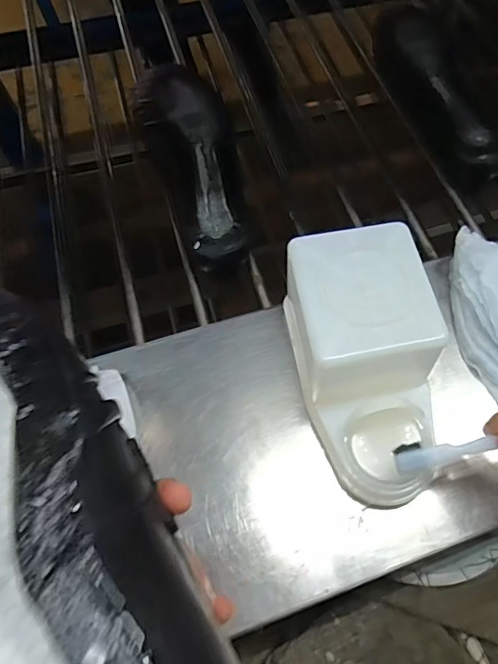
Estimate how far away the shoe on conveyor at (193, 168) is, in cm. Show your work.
Opposite edges: (159, 65), (240, 262)
Real size ≈ 23.6 cm
Apparent size = √((240 − 159)² + (262 − 65)²) = 213 px
Focal length ≈ 500 px
Depth = focal length × real size ÷ apparent size = 500 × 23.6 ÷ 213 = 55.4 cm
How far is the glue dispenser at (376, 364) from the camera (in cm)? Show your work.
Opposite edges: (346, 229), (405, 503)
Real size ≈ 21.5 cm
Apparent size = √((405 − 346)² + (503 − 229)²) = 280 px
Depth = focal length × real size ÷ apparent size = 500 × 21.5 ÷ 280 = 38.4 cm
